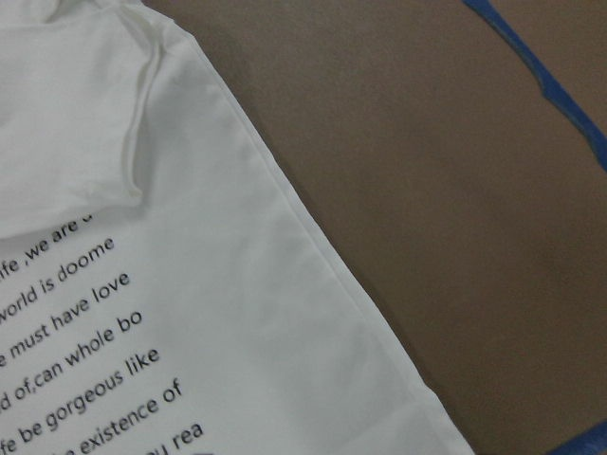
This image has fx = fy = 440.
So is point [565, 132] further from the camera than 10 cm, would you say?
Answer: yep
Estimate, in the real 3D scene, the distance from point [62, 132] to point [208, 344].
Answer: 15.6 cm
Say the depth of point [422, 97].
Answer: 22.6 cm
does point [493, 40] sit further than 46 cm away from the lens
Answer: nope
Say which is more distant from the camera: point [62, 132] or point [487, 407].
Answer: point [62, 132]
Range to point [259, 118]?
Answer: 24.5 cm
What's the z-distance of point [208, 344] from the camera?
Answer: 22.6 cm
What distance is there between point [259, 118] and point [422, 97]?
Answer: 8.8 cm
